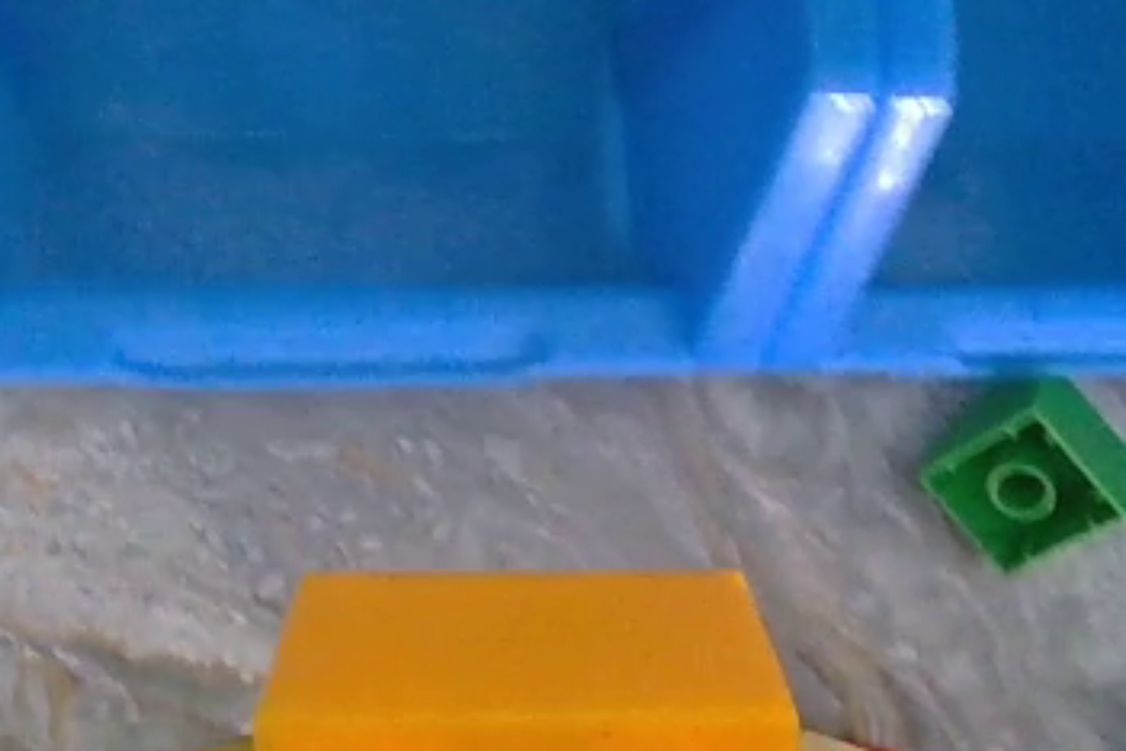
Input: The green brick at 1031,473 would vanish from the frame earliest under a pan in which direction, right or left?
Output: Left
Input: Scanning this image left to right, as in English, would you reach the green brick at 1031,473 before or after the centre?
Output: After
